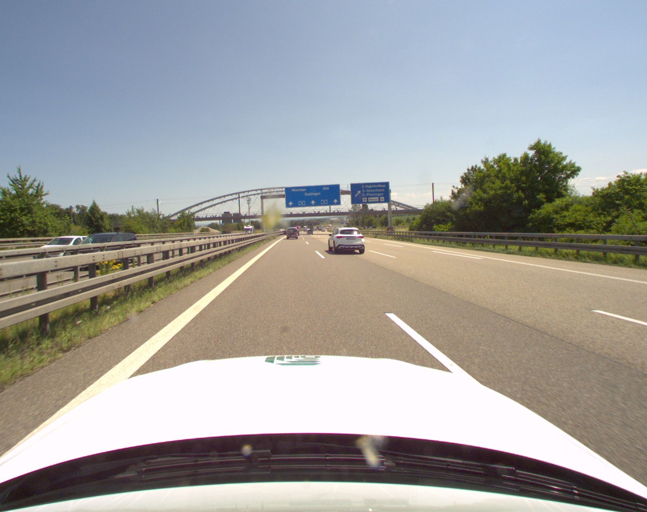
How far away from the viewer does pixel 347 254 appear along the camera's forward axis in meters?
21.5

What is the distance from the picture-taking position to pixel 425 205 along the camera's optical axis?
139ft

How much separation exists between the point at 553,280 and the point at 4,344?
12647 millimetres

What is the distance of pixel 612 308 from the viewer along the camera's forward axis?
7.11 m

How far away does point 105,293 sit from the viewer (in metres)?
5.75

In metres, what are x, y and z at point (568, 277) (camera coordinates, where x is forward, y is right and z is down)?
(11.28, 7.35, 0.60)

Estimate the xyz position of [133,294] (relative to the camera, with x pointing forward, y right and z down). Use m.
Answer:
(7.39, -4.34, 0.86)

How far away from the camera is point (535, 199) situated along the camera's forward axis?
26578 mm

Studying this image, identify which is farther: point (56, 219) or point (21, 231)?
point (56, 219)

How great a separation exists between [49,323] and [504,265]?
15.3 metres

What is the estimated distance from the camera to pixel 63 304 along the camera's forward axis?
461cm

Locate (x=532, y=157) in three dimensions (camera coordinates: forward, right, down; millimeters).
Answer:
(27626, 15993, -7597)

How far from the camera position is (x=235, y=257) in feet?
60.3

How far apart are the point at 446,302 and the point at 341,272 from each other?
215 inches

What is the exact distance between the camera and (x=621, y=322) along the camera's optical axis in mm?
6117

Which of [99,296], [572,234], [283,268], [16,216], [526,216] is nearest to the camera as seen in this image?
[99,296]

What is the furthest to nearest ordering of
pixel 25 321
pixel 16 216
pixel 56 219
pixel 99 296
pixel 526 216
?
pixel 56 219 > pixel 16 216 > pixel 526 216 > pixel 99 296 > pixel 25 321

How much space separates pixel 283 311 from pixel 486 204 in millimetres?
28356

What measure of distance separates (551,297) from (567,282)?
2.77 meters

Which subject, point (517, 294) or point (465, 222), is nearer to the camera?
point (517, 294)

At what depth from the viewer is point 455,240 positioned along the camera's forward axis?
29.0m

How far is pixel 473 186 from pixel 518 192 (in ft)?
20.2

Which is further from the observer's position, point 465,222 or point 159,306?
point 465,222
